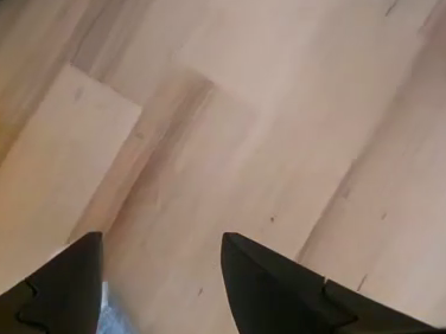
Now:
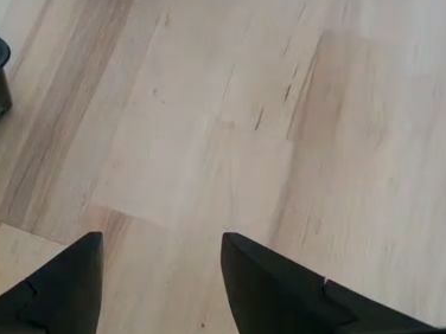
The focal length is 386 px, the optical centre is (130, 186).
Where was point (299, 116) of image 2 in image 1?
[442, 11]
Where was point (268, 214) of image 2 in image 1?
[371, 119]
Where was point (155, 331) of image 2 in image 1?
[219, 215]
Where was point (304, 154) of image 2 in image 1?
[432, 59]
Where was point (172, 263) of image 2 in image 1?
[253, 149]
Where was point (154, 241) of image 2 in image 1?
[239, 120]
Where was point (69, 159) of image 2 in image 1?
[159, 2]
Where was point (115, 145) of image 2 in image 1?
out of view
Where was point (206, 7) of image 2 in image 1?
out of view
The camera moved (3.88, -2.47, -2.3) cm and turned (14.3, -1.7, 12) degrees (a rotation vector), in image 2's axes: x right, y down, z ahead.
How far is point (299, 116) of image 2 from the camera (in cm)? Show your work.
In image 1: (442, 11)
Lens distortion: too large to triangulate
Estimated depth: about 20.8 cm
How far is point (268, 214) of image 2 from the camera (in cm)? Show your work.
In image 1: (371, 119)
Lens distortion: small
Corrected for the turn = (371, 119) rotated by (-14.3, 1.7, -12) degrees = (371, 166)
Parallax in x = 371 - 268 = 103 px
Pixels from centre = 371 - 130 = 241 px
Depth = (focal length * move right - pixels from centre * move ahead) / parallax = (386 * 3.88 - 241 * (-2.3)) / 103 = (1497.68 - (-554.3)) / 103 = 2051.98 / 103 = 19.9 cm
